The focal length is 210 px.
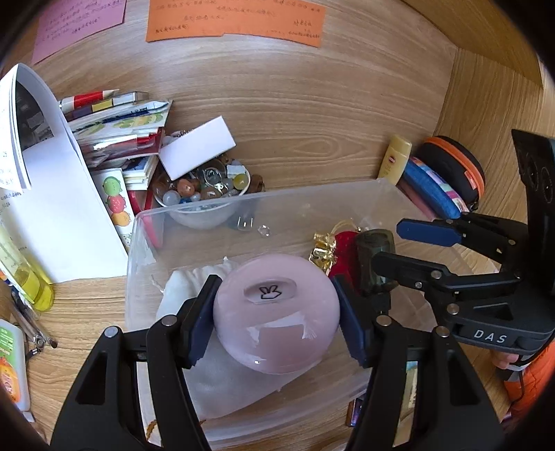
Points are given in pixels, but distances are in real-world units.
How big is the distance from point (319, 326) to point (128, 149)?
0.546ft

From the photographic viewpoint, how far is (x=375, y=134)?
317 mm

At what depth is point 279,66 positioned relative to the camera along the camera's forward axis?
20.5 centimetres

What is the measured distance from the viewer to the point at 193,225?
0.556ft

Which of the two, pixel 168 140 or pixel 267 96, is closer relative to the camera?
pixel 168 140

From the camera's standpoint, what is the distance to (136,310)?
0.309 ft

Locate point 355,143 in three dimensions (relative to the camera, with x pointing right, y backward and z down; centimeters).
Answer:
(12.8, -31.9, -13.3)

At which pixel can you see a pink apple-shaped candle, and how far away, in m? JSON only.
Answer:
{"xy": [275, 312], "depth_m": 0.078}

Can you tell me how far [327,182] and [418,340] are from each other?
317 millimetres

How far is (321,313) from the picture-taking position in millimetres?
80

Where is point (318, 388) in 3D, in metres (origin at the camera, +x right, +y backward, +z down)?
(0.032, -0.128, 0.128)

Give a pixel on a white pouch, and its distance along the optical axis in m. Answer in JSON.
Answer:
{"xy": [180, 288], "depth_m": 0.117}

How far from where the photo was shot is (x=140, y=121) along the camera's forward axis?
128 millimetres

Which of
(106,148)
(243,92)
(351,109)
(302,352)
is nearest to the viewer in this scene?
(302,352)

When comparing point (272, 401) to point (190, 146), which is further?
point (190, 146)

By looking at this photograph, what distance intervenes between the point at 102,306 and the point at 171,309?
11.8 centimetres

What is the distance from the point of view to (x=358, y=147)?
0.326m

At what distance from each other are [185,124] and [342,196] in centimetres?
19.9

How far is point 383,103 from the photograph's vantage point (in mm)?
277

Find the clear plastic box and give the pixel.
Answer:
(145, 250)
